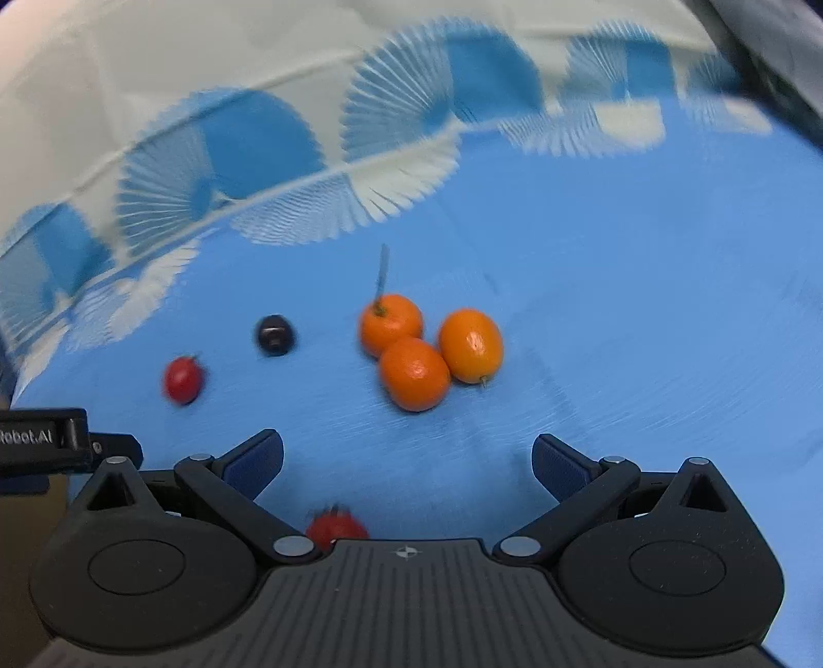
(1) To pass between the dark cherry @ 275,335 and the small orange @ 415,376 without going around either, which side of the small orange @ 415,376 should the fingers skim past, right or left?
Solution: left
(2) If someone accidentally deleted half the image and the dark cherry @ 275,335 survived, which half went, right or left?
Solution: right
